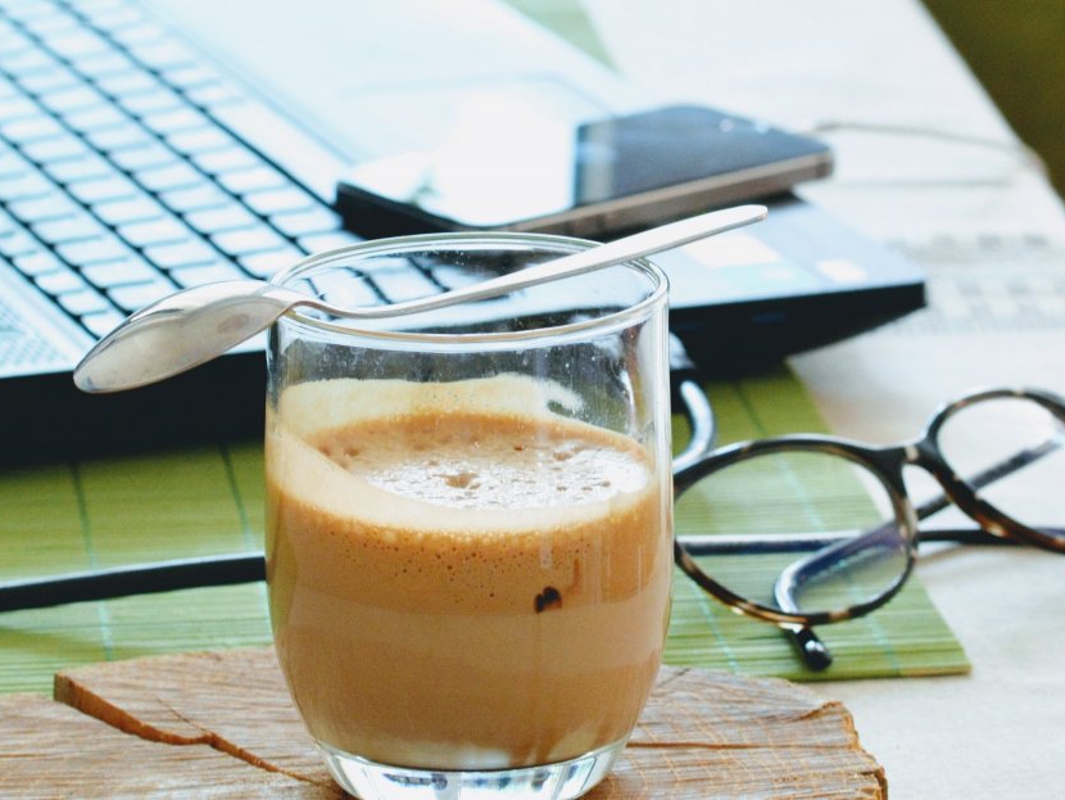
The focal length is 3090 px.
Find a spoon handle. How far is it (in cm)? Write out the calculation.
Position in the image: (578, 260)
Endpoints: (326, 310), (769, 211)
Size in pixels = sqrt((769 - 326)**2 + (310 - 211)**2) = 454 px
True size ~ 8.6 cm
Distance from the camera = focal length * true size / size in pixels = 3090 * 8.6 / 454 = 58.5 cm
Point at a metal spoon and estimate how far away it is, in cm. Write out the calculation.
Position in the image: (264, 304)
Endpoints: (77, 364), (767, 216)
Size in pixels = sqrt((767 - 77)**2 + (364 - 216)**2) = 706 px
True size ~ 13.0 cm
Distance from the camera = focal length * true size / size in pixels = 3090 * 13.0 / 706 = 56.9 cm
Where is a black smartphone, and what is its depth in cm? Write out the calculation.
Position in the image: (578, 171)
Endpoints: (336, 195), (829, 152)
Size in pixels = sqrt((829 - 336)**2 + (195 - 152)**2) = 495 px
True size ~ 13.8 cm
Distance from the camera = focal length * true size / size in pixels = 3090 * 13.8 / 495 = 86.1 cm
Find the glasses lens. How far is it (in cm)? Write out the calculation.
Position in the image: (794, 532)
Endpoints: (676, 511), (905, 548)
Size in pixels = sqrt((905 - 676)**2 + (548 - 511)**2) = 232 px
True size ~ 5.6 cm
Distance from the camera = focal length * true size / size in pixels = 3090 * 5.6 / 232 = 74.6 cm
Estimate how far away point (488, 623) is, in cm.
58.0
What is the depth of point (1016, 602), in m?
0.726
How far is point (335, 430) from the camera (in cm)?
58.9
